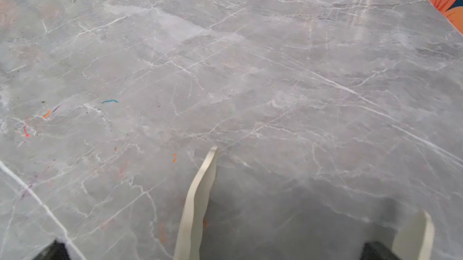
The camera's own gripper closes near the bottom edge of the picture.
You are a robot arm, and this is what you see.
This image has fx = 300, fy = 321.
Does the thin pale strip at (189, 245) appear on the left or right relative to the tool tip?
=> Left
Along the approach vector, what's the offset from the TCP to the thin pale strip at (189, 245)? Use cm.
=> 4.7cm
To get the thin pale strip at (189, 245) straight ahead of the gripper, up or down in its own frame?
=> Down
